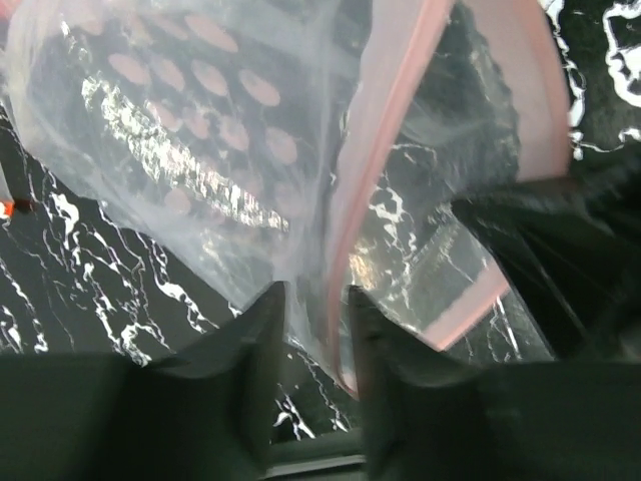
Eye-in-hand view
What's the camera depth reading for the spot at pixel x=474, y=352? Roughly is fine.
about 12 inches
distance from camera to the spot at pixel x=227, y=341? Roughly is fine.
about 4 inches
Less than 29 inches from the camera: is that where the spot at pixel x=260, y=221 is? Write 1 for yes and 0 for no.
1
